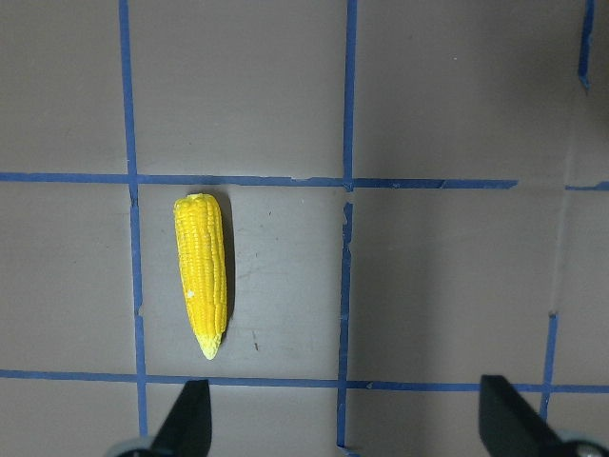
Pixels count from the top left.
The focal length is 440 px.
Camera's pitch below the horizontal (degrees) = 81
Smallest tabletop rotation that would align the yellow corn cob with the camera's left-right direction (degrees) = 86
